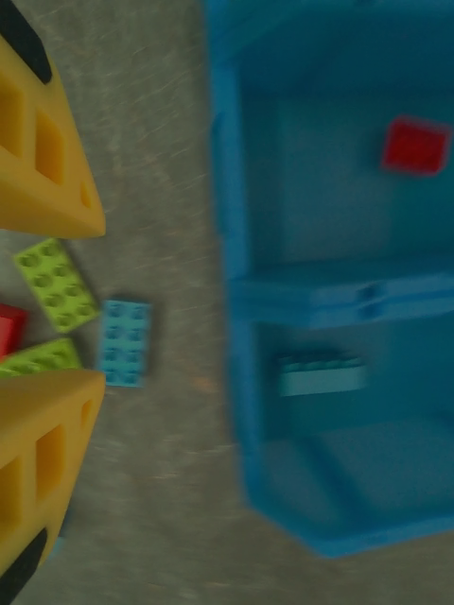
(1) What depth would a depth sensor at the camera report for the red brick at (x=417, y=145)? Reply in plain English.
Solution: Its depth is about 27.9 centimeters.
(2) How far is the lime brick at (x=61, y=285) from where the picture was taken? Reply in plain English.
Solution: It's roughly 26.5 centimeters from the lens.
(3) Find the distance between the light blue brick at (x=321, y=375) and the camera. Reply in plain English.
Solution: About 28.4 centimeters from the camera.
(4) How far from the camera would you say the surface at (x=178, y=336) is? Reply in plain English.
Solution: I'd say 29.6 centimeters.
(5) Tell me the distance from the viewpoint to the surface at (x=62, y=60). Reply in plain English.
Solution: Approximately 25.2 centimeters.
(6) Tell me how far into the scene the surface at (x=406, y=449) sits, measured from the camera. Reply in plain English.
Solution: Looks like 29.8 centimeters.
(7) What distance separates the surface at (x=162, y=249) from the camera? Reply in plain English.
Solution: The camera is 28.3 centimeters from the surface at (x=162, y=249).
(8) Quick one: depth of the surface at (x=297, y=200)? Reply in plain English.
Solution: Approximately 29.3 centimeters.
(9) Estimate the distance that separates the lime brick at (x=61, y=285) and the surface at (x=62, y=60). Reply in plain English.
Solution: roughly 15.4 centimeters
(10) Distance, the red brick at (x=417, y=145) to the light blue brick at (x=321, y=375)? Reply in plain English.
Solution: Somewhere around 19.0 centimeters.
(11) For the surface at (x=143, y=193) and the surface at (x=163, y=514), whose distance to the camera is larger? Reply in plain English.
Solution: That's the surface at (x=163, y=514).
